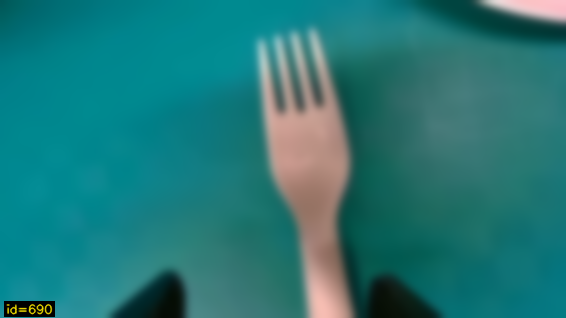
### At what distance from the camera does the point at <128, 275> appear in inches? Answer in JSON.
{"estimate_in": 6.1}

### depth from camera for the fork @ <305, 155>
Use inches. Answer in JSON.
{"estimate_in": 5.3}

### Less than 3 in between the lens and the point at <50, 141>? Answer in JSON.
{"estimate": false}

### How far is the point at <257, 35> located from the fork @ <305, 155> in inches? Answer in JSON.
{"estimate_in": 1.7}

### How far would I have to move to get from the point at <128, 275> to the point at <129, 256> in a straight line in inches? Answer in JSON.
{"estimate_in": 0.3}

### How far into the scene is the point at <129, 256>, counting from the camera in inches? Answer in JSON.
{"estimate_in": 6.1}

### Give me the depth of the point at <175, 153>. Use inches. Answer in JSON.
{"estimate_in": 5.9}

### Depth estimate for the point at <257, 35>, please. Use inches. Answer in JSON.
{"estimate_in": 5.5}

